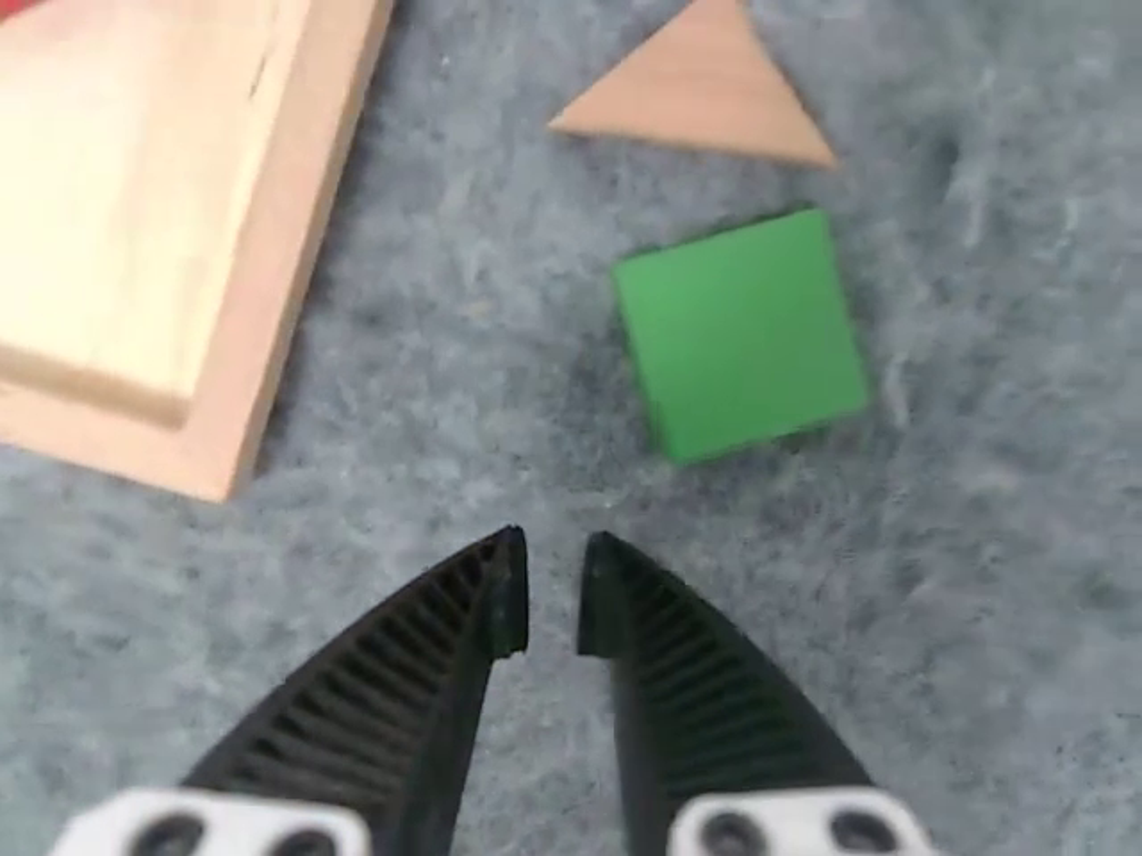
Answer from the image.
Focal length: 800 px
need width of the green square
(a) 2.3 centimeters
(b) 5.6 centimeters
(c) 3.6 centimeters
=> (c)
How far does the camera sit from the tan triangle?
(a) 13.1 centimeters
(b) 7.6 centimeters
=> (a)
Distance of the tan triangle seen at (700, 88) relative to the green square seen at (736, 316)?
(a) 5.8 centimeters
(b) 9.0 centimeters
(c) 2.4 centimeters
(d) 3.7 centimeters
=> (d)
